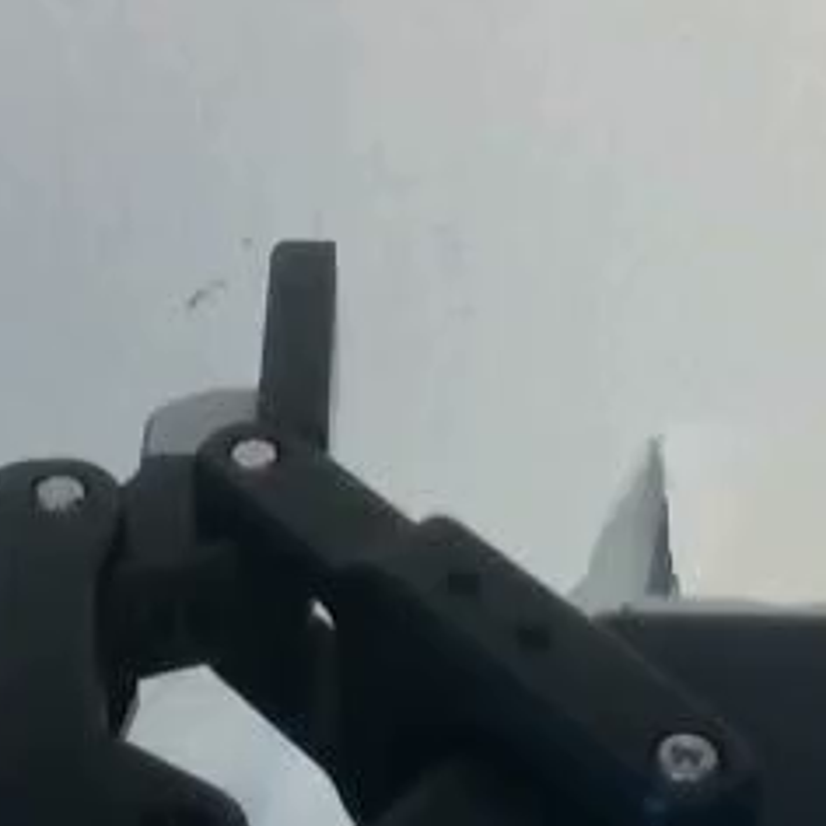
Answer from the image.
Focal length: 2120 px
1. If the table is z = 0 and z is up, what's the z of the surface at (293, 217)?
about 0.0 centimeters
